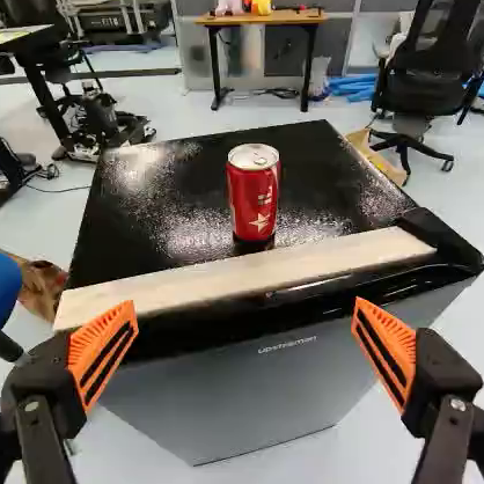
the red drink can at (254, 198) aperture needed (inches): 2.2
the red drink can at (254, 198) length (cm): 11.6
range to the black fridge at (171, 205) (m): 0.402
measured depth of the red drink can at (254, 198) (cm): 30.0
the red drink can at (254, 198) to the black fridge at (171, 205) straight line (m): 0.154
